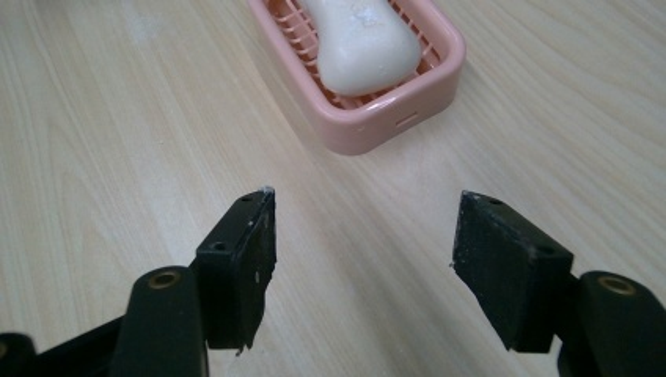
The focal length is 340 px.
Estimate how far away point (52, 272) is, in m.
0.185
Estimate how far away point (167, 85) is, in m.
0.218
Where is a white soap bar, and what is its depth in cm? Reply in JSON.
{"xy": [368, 57], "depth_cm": 15.6}
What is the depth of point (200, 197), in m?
0.190
